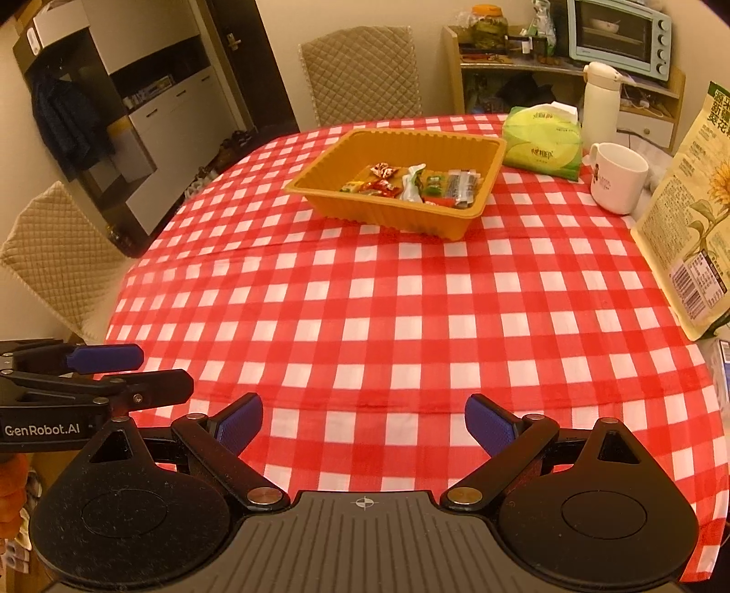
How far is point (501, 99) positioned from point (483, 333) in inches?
50.46

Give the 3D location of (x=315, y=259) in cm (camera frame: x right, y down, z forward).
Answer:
(-6.4, -7.3, 43.4)

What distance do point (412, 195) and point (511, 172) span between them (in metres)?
0.183

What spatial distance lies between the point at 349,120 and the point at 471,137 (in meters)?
0.927

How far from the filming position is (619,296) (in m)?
0.308

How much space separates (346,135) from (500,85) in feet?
3.518

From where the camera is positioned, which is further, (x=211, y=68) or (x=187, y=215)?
(x=211, y=68)

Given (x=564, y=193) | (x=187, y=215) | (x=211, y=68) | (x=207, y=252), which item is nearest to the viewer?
(x=564, y=193)

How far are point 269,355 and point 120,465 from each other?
309mm

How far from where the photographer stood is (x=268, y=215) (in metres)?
0.532

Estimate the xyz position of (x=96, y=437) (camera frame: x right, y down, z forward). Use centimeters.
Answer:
(-7.1, 3.2, 6.5)

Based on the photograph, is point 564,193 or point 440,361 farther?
point 564,193

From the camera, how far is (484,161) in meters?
0.460

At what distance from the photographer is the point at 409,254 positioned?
404 millimetres

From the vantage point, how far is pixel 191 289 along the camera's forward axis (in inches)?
18.12

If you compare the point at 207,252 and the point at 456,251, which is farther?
the point at 207,252

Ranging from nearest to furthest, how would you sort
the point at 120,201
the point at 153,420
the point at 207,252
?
the point at 153,420
the point at 207,252
the point at 120,201

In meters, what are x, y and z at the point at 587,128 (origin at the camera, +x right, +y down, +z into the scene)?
(0.396, -0.333, 0.444)

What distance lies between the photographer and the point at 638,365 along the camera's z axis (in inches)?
10.08

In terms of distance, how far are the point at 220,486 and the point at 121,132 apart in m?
2.634

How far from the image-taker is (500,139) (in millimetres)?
430

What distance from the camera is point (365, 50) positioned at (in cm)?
97.7

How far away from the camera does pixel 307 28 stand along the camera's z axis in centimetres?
103.8
